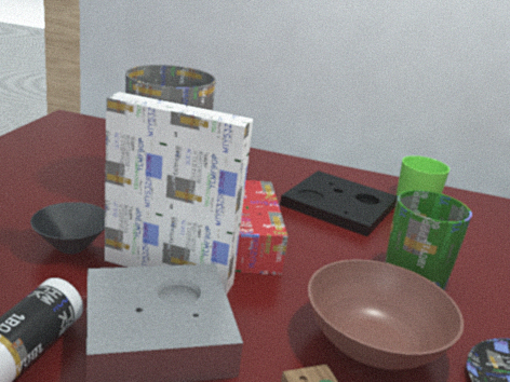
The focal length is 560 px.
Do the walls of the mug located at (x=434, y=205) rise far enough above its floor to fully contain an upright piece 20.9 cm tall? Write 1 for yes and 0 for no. 0
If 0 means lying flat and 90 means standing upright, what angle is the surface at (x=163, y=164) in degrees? 90
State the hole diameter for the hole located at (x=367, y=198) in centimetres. 4.3
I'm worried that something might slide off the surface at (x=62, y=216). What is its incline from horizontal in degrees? 53
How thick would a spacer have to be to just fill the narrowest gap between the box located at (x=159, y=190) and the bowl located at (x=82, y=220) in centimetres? 0.6
